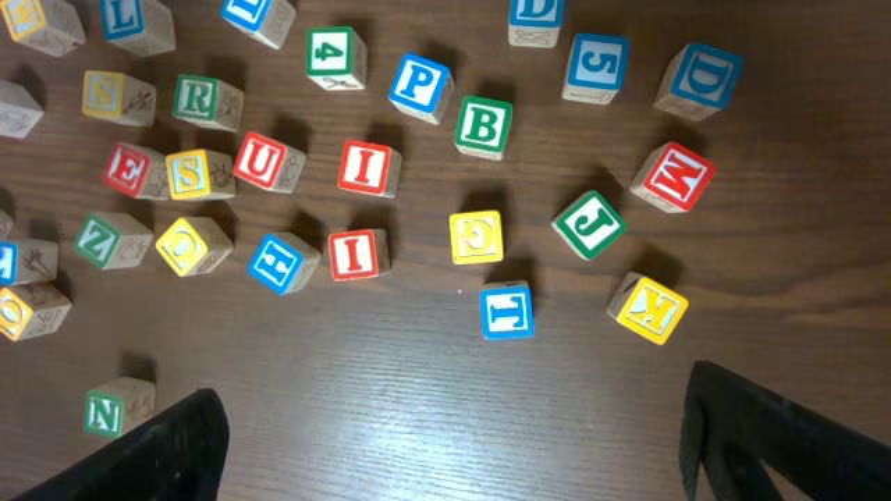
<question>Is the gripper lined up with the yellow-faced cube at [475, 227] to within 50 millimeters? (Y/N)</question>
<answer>Y</answer>
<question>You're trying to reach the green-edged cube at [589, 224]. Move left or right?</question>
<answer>The green-edged cube at [589, 224]? right.</answer>
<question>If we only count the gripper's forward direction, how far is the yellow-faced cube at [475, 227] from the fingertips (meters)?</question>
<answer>0.179 meters more.</answer>
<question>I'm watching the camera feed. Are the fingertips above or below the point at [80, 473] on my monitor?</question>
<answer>The fingertips appear above the point at [80, 473] in the picture.</answer>
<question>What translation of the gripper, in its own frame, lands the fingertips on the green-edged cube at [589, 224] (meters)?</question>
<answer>The fingertips will meet the green-edged cube at [589, 224] after a gripper-frame move of 0.084 meters to the right, 0.024 meters down and 0.171 meters forward.</answer>
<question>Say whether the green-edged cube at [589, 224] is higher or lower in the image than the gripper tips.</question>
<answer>In the image, the green-edged cube at [589, 224] appears higher than the gripper tips.</answer>
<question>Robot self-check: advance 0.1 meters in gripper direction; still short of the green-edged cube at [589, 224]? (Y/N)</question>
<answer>Y</answer>
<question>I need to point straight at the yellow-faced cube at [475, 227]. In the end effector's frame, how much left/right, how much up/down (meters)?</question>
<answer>Move the gripper 0.019 meters to the right and 0.029 meters down.</answer>
